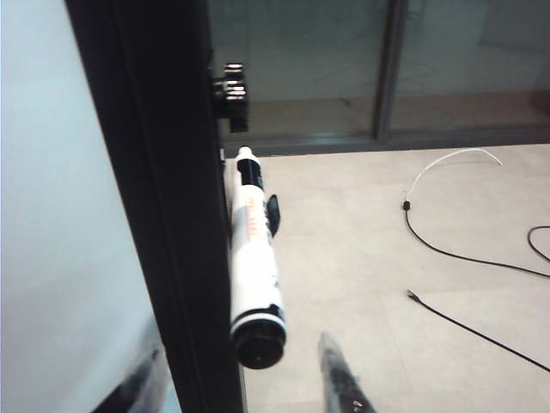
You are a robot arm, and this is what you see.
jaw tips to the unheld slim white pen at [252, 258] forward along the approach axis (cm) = 4
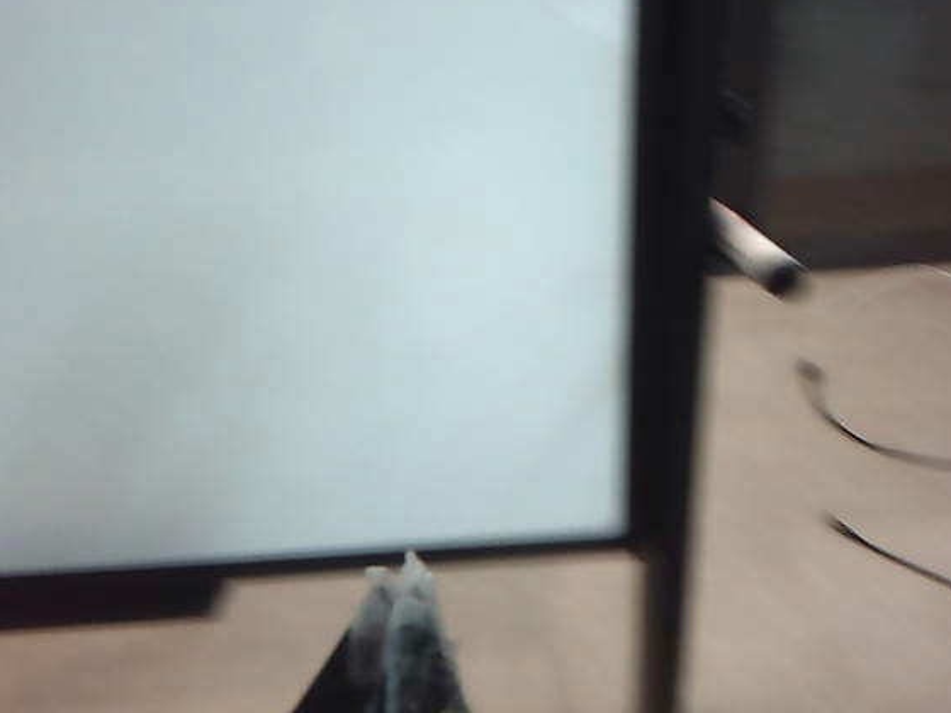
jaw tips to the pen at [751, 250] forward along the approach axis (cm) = 21
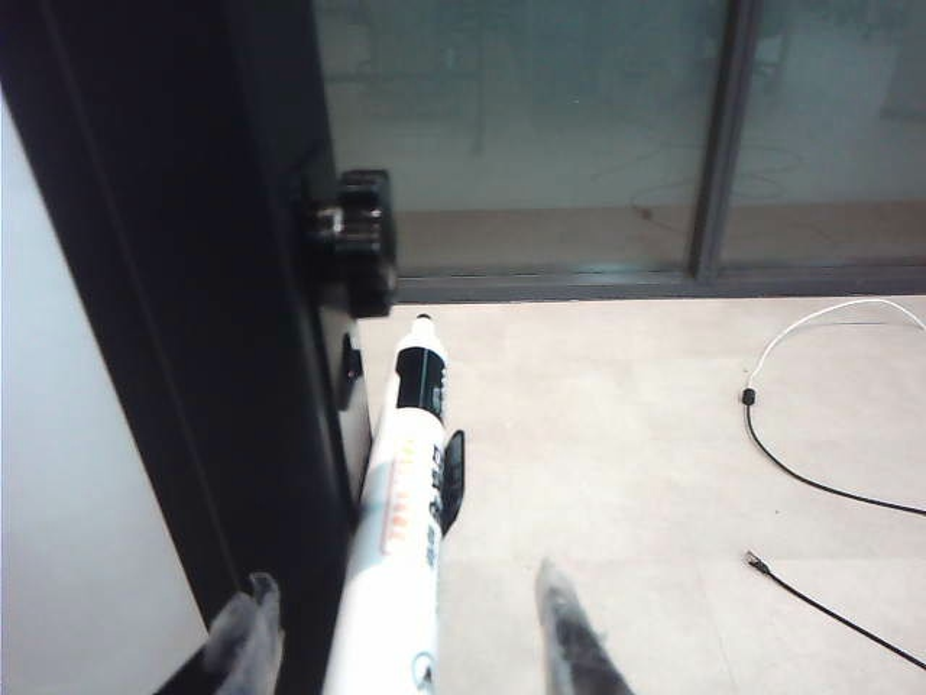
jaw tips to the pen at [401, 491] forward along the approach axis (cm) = 2
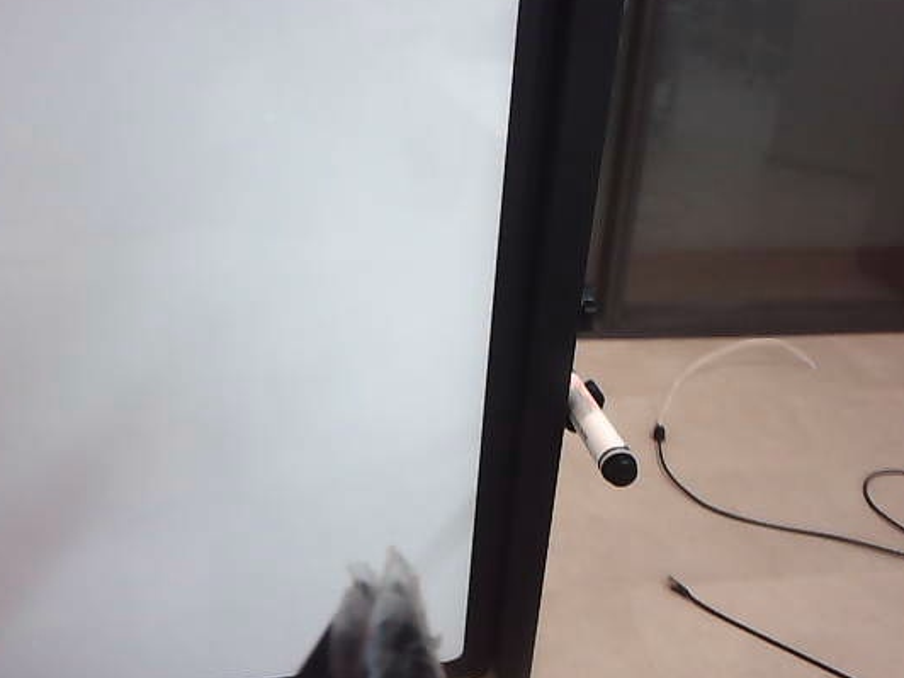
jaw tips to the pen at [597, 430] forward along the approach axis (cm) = 20
